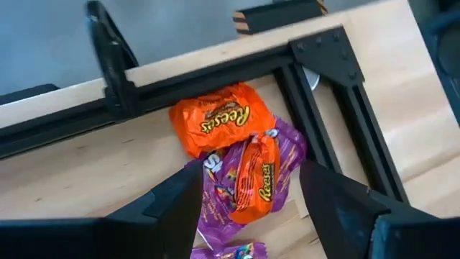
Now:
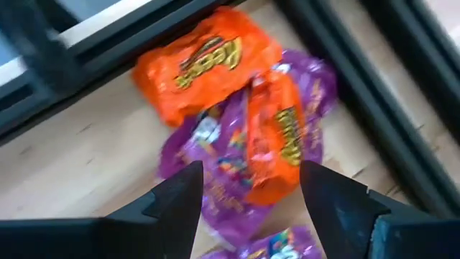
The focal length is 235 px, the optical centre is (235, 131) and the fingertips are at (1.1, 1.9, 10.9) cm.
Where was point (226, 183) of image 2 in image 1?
[217, 203]
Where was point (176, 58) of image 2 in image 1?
[203, 109]
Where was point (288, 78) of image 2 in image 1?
[275, 142]
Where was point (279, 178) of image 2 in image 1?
[254, 207]
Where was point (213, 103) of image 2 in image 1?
[221, 146]
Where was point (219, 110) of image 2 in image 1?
[223, 151]
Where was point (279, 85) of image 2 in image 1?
[268, 145]
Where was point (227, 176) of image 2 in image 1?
[219, 198]
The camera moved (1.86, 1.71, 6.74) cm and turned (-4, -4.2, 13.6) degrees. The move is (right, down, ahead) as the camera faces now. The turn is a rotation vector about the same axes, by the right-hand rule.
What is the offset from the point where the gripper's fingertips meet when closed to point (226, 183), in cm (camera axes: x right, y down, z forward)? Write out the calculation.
Match in image 1: (217, 203)
Lens distortion: small
Without the rotation = (217, 203) rotated by (4, 4.2, -13.6) degrees = (249, 186)
Parallax in x = 249 - 226 = 23 px
Pixels from centre = 249 - 235 = 14 px
Depth = (focal length · move right - pixels from centre · move ahead) / parallax = (235 · 1.86 - 14 · 6.74) / 23 = (437.1 - 94.36) / 23 = 342.74 / 23 = 14.9 cm
Right of the camera = (x - centre x) · depth / focal length = (226 - 235) · 14.9 / 235 = -0.6 cm
Down from the camera = (y - centre y) · depth / focal length = (183 - 131) · 14.9 / 235 = 3.3 cm
From the fingertips = (right, down, depth) - fingertips = (-0.6, 3.3, 14.9) - (1.1, 1.9, 10.9) = (-1.7, 1.4, 4.0) cm
If I closed now, would that point be between the fingertips? no
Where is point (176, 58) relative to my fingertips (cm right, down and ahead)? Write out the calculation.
Match in image 1: (203, 109)
Lens distortion: small
Without the rotation = (203, 109) rotated by (4, 4.2, -13.6) degrees = (214, 99)
Parallax in y = 99 - 58 = 41 px
Pixels from centre = 99 - 131 = -32 px
Depth = (focal length · move down - pixels from centre · move ahead) / parallax = (235 · 1.71 - (-32) · 6.74) / 41 = (401.85 - (-215.68)) / 41 = 617.53 / 41 = 15.1 cm
Right of the camera = (x - centre x) · depth / focal length = (176 - 235) · 15.1 / 235 = -3.8 cm
Down from the camera = (y - centre y) · depth / focal length = (58 - 131) · 15.1 / 235 = -4.7 cm
From the fingertips = (right, down, depth) - fingertips = (-3.8, -4.7, 15.1) - (1.1, 1.9, 10.9) = (-4.9, -6.6, 4.2) cm
If I closed now, would that point be between the fingertips? no
